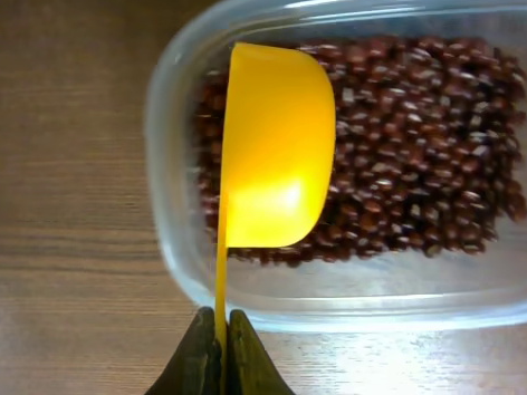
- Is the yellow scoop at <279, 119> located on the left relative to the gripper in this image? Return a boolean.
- false
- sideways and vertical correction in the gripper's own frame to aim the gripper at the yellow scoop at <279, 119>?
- 0.6 in to the right / 1.9 in up
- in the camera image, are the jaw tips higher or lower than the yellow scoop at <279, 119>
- lower
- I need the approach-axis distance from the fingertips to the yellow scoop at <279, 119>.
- roughly 1.2 in
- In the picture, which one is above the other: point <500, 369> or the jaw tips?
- the jaw tips
